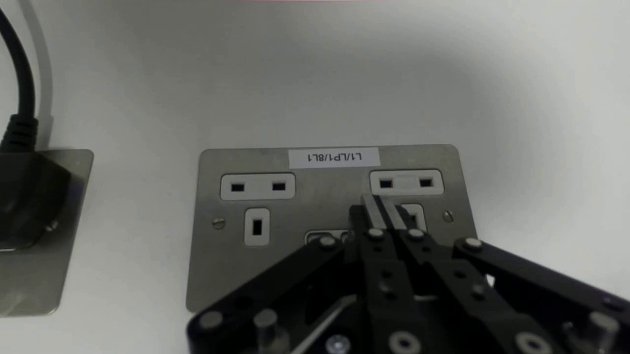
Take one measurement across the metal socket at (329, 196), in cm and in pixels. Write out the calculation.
Physical span ≈ 15.1 cm
Edges: (192, 232), (460, 163)
Apparent span = √((460 - 192)² + (232 - 163)²) = 277 px
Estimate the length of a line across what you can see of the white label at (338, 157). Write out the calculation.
Physical span ≈ 5.2 cm
Edges: (288, 159), (379, 156)
Apparent span = √((379 - 288)² + (159 - 156)²) = 91 px
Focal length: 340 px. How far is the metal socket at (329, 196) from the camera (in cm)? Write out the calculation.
Depth = focal length · physical span / apparent span = 340 · 15.1 / 277 = 18.5 cm
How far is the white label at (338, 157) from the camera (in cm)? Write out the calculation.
Depth = focal length · physical span / apparent span = 340 · 5.2 / 91 = 19.4 cm
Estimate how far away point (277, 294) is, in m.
0.094
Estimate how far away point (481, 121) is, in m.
0.201
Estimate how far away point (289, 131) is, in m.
0.196
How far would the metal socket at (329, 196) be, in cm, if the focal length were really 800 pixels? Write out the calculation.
Depth = focal length · physical span / apparent span = 800 · 15.1 / 277 = 43.6 cm
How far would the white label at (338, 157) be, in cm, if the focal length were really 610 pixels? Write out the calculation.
Depth = focal length · physical span / apparent span = 610 · 5.2 / 91 = 34.9 cm
